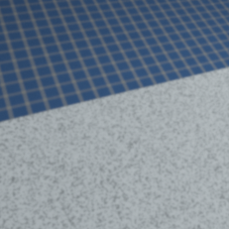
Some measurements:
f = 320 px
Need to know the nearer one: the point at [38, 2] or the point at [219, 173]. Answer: the point at [219, 173]
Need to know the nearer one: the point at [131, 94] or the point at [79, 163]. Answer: the point at [79, 163]
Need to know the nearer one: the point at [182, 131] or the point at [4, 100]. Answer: the point at [182, 131]
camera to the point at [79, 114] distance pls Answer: 25.7 centimetres
